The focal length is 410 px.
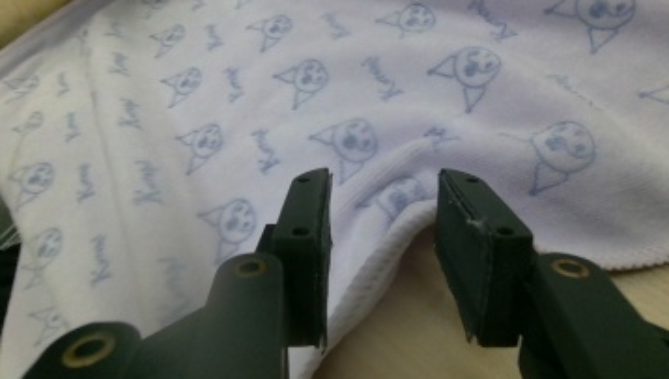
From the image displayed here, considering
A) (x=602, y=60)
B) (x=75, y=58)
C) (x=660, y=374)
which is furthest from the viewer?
(x=75, y=58)

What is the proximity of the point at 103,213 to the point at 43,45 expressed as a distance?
8.12 inches

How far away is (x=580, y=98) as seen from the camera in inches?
5.18

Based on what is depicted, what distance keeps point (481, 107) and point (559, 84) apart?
0.091 feet

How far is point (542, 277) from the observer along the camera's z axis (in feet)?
0.214

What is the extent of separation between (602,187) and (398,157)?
0.066 m

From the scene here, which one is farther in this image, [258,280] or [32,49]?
[32,49]

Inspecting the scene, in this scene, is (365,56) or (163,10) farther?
(163,10)

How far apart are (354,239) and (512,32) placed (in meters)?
0.110

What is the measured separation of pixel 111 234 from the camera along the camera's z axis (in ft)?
0.626

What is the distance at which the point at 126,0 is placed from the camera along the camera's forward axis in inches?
12.60

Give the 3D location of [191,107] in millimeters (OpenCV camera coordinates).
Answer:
(-78, -45, 223)

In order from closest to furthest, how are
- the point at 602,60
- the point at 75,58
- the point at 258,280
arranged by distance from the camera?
the point at 258,280 < the point at 602,60 < the point at 75,58

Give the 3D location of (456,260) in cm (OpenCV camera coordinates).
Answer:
(2.6, 1.5, 8.5)

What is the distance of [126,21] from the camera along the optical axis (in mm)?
297

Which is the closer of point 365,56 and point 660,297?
point 660,297

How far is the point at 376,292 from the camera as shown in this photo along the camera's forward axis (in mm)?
136

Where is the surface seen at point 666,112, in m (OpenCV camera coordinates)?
(0.104, -0.024, 0.122)

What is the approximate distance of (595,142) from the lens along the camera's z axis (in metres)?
0.116

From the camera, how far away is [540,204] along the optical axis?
0.395 feet

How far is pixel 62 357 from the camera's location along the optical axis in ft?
0.188

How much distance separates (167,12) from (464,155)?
0.247 m

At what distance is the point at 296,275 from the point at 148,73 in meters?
0.220
